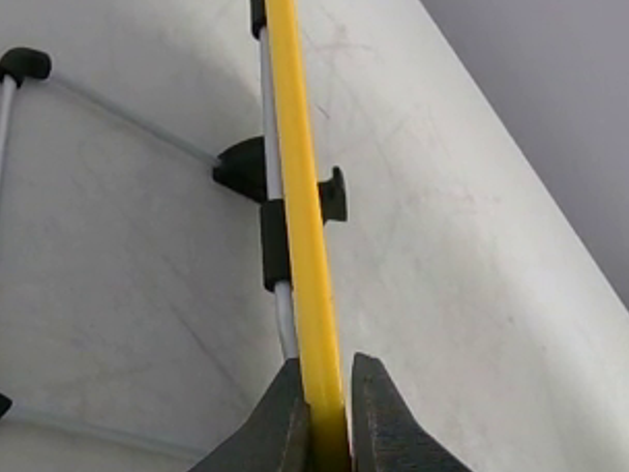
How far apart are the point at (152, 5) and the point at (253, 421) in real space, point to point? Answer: About 350 millimeters.
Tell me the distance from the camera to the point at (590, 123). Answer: About 801 millimeters.
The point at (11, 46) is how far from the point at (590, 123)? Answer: About 629 millimeters.
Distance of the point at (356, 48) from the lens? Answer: About 595 millimeters.
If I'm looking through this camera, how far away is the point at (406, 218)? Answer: About 508 millimeters.
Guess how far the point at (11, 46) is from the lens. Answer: About 320 millimeters.
